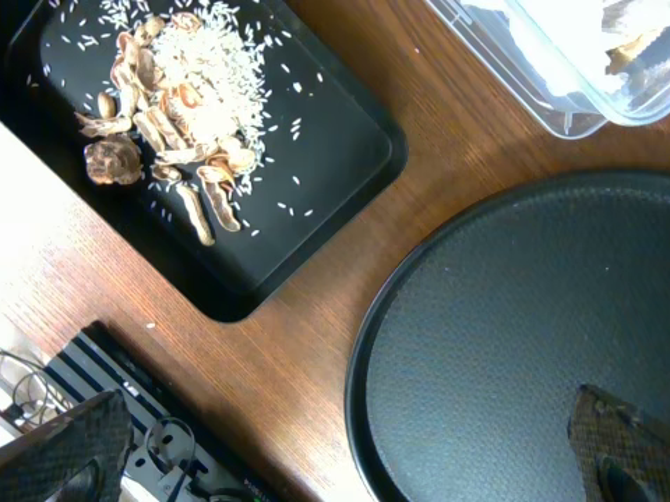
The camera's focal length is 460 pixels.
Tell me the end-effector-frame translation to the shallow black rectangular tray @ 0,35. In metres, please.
left: 0.250 m, then up: 0.071 m, then forward: 0.280 m
